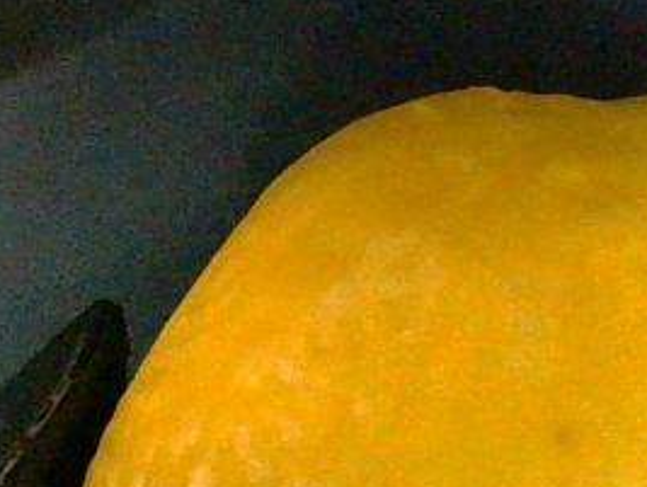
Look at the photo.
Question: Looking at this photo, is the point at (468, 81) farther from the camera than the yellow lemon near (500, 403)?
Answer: yes

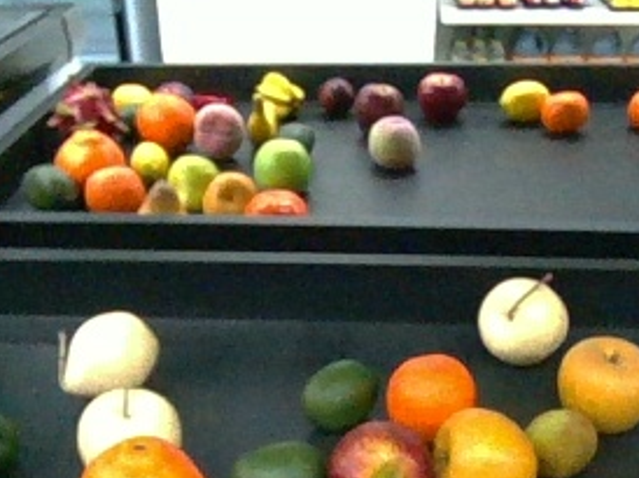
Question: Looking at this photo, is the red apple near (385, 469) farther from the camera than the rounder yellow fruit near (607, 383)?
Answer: no

